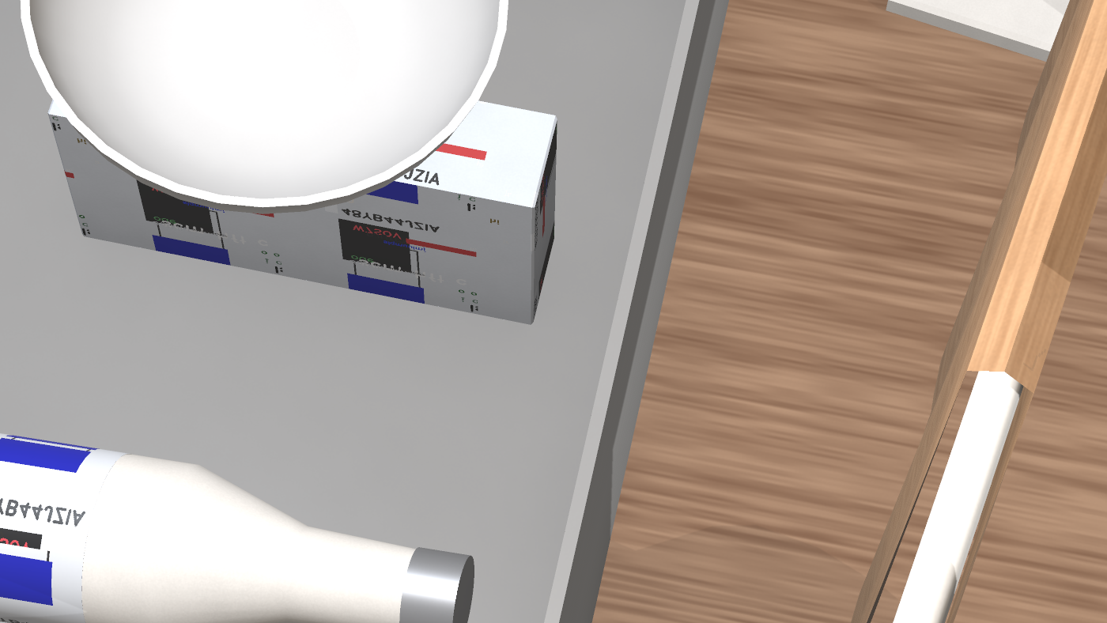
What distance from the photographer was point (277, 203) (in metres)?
0.88

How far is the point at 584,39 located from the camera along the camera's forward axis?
1.06m

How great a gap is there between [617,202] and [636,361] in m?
0.13

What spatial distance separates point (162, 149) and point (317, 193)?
0.06m

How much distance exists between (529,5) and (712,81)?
78 mm

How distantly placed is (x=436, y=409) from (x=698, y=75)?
0.16 m

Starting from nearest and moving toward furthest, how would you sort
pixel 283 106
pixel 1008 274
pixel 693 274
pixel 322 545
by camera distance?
1. pixel 1008 274
2. pixel 322 545
3. pixel 283 106
4. pixel 693 274

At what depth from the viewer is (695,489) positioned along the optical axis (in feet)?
3.23

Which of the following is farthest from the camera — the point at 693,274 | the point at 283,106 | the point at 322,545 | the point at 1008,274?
the point at 693,274

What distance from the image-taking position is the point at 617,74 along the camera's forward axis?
1051 mm

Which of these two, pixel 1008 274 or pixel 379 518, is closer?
pixel 1008 274

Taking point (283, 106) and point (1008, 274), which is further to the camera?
point (283, 106)

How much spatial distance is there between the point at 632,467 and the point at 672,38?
0.585 ft

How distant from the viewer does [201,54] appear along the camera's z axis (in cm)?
94.4

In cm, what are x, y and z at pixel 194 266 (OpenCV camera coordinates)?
(-13.4, -1.7, 101.7)

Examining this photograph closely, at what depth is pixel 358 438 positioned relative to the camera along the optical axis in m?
0.99

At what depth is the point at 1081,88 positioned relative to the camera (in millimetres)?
505

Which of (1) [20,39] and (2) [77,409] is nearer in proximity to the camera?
(2) [77,409]

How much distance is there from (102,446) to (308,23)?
0.565ft

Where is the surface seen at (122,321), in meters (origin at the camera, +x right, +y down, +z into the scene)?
(-0.160, 0.004, 1.008)

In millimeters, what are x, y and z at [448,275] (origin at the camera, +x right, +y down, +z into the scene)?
(-38, -13, 984)

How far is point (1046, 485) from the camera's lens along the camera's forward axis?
98.4 cm

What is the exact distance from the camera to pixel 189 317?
100.8 centimetres
